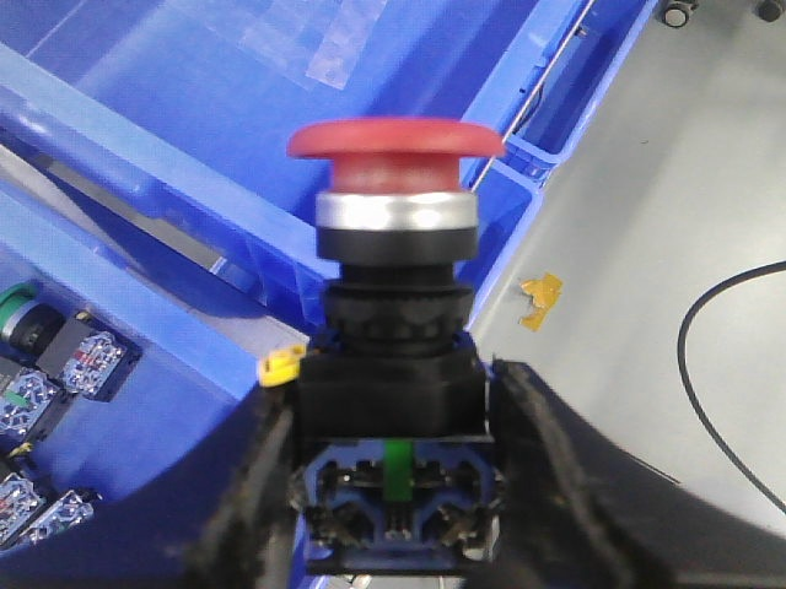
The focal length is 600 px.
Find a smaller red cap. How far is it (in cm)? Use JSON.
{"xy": [383, 153], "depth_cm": 9.7}
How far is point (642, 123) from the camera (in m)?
1.369
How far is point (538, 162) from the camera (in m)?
0.915
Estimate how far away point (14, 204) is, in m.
0.225
